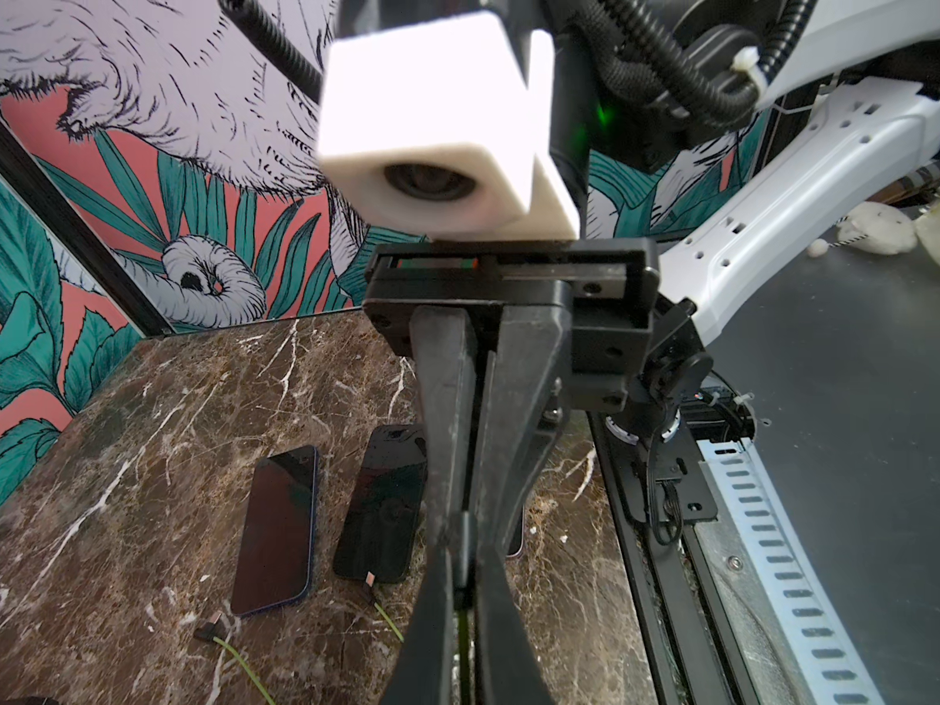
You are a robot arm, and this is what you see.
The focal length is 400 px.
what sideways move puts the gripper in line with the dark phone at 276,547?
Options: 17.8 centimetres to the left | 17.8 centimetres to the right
17.8 centimetres to the left
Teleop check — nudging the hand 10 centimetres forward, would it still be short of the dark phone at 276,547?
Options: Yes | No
Yes
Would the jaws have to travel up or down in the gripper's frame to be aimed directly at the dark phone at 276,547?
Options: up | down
down
